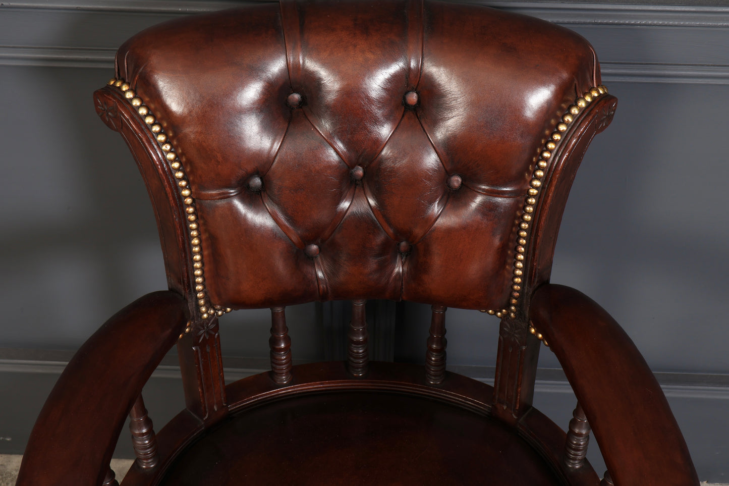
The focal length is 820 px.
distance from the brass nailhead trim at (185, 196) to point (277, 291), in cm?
Straight line: 17.5 centimeters.
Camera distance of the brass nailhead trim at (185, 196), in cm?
Close to 99.7 centimeters.
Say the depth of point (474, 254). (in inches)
Somewhere near 40.9 inches.
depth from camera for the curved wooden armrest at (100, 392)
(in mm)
It's roughly 868 millimeters from the lens.
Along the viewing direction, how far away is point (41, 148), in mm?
Roughly 1322 millimeters.
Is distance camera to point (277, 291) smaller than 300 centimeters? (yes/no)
Yes
